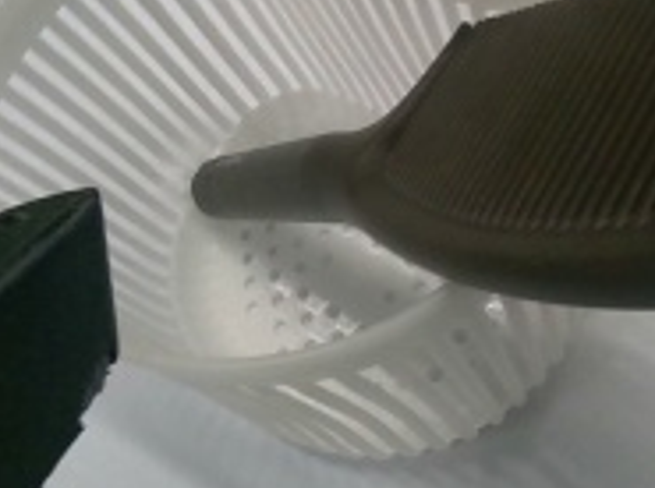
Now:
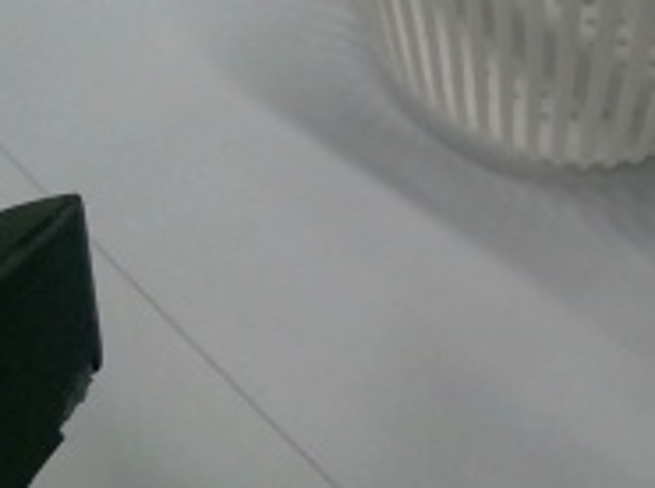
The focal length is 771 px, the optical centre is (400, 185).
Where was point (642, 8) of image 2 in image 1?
[347, 381]
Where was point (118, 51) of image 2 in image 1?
out of view
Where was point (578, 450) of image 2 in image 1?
out of view
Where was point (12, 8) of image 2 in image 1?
out of view
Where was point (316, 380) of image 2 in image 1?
out of view
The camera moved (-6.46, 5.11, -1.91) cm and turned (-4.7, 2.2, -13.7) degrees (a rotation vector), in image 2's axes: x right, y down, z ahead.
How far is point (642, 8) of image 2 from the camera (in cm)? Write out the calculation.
Same point in image 1: (347, 381)
Lens distortion: small
Corrected for the turn = (347, 381) rotated by (4.7, -2.2, 13.7) degrees = (282, 295)
Parallax in x = 282 - 642 = -360 px
Pixels from centre = 282 - 400 = -118 px
Depth = (focal length · move right - pixels from centre · move ahead) / parallax = (771 · (-6.46) - (-118) · (-1.91)) / (-360) = (-4980.66 - 225.38) / (-360) = -5206.04 / (-360) = 14.5 cm
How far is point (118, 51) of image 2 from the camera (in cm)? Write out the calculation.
Same point in image 1: out of view, so can't triangulate
Depth ≈ 26.0 cm
